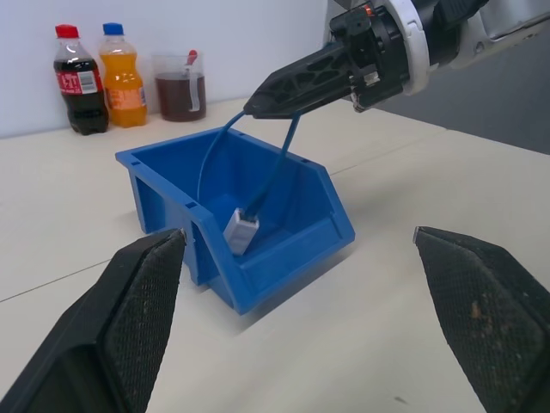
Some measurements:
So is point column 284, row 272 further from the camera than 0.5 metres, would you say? nope
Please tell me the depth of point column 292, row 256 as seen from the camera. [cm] about 26.2 centimetres
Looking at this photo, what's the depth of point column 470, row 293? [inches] about 3.0 inches
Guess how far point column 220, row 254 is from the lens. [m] about 0.230 metres
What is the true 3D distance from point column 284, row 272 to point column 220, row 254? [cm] about 5.4 centimetres
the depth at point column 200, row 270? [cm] about 26.6 centimetres
